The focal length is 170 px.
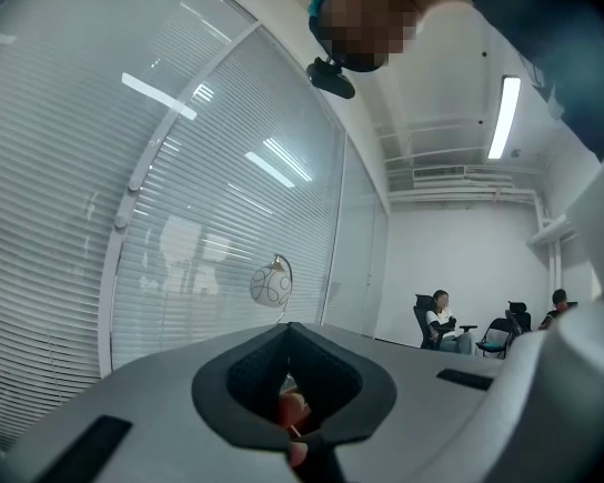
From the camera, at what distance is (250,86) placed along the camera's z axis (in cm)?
57.0

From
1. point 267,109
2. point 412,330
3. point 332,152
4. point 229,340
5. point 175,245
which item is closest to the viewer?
point 229,340

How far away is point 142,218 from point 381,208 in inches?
105.95

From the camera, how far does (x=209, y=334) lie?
1.590 ft

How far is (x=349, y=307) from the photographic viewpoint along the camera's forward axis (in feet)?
4.698

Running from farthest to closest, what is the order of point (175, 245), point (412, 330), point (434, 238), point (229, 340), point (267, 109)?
point (434, 238) → point (412, 330) → point (267, 109) → point (175, 245) → point (229, 340)

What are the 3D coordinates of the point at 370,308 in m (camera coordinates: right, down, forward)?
(0.901, 0.873, 2.057)

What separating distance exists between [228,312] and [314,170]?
0.887m

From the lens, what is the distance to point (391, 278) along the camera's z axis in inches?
106.96

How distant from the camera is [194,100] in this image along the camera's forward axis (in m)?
0.399

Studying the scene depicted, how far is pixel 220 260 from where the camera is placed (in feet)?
1.739

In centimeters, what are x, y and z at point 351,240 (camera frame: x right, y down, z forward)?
(41.9, -0.9, 139.9)

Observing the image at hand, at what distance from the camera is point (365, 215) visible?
1756mm

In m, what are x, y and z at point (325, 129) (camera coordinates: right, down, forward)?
(0.188, -0.831, 1.101)

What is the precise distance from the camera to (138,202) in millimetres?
319

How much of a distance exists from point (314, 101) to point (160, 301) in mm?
1428

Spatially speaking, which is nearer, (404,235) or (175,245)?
(175,245)

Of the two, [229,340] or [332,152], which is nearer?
[229,340]

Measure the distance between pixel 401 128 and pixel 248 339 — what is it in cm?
312.3

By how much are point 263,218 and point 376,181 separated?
2.042 metres

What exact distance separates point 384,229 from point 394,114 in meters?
1.765

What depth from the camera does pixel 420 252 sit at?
8.633 feet

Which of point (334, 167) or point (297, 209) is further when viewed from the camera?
point (334, 167)
